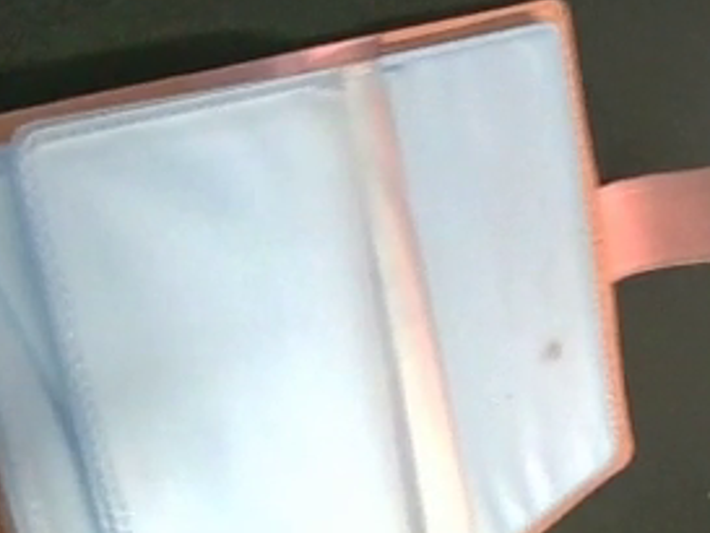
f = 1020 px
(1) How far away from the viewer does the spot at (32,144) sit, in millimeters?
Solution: 121mm
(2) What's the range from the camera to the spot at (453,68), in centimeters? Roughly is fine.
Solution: 18cm
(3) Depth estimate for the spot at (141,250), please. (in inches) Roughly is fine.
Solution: 5in
